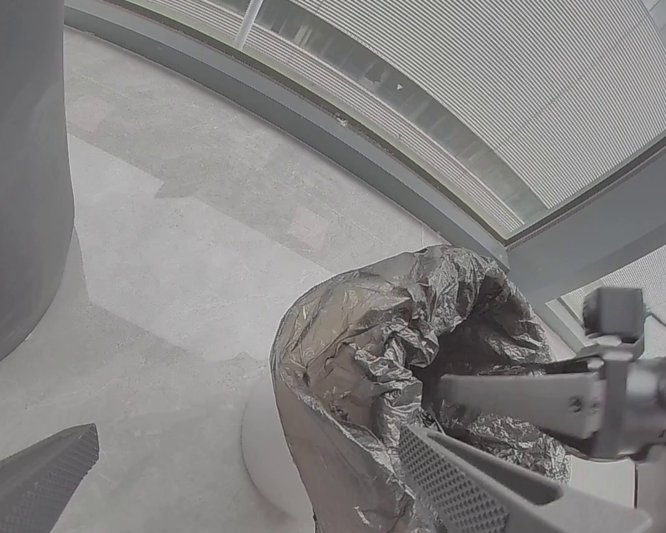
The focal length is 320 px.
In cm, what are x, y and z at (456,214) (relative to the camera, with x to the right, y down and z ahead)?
(27.6, -11.3, 71.9)

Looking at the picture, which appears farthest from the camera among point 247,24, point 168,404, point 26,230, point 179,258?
point 247,24

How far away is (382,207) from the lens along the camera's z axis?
0.642 m

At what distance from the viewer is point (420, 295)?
0.172m

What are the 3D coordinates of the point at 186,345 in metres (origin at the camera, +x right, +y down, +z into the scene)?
(-0.154, 0.086, 0.317)

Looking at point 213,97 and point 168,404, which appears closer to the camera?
point 168,404

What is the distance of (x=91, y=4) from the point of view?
39.8cm

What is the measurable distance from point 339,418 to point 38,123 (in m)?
0.201

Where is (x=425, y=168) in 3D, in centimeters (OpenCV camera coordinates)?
(20.3, -20.8, 69.5)

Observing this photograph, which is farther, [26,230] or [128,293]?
[128,293]

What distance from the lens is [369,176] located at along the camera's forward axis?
634 millimetres

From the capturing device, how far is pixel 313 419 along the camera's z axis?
0.440 feet

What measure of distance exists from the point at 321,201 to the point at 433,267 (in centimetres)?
37.9

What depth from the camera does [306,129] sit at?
57.1cm

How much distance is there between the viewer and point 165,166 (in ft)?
1.301

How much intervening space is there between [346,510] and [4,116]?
216mm

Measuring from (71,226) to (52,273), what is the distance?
63 mm

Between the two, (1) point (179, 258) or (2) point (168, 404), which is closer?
(2) point (168, 404)

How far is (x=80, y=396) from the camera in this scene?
0.230 m

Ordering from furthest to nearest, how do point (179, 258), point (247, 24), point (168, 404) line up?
point (247, 24), point (179, 258), point (168, 404)

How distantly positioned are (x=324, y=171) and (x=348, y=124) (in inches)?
4.79

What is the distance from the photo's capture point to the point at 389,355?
0.149 m

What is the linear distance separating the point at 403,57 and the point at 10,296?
0.636 meters
